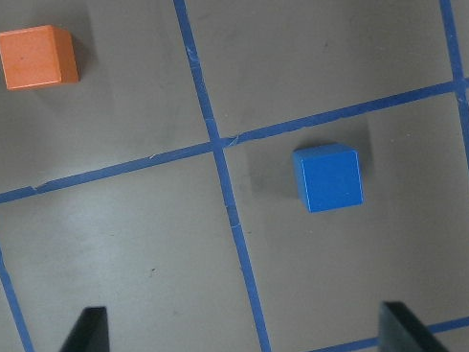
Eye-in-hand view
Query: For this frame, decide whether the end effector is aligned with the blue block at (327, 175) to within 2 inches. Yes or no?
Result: no
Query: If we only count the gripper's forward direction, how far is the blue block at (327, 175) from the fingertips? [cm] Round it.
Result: 23 centimeters
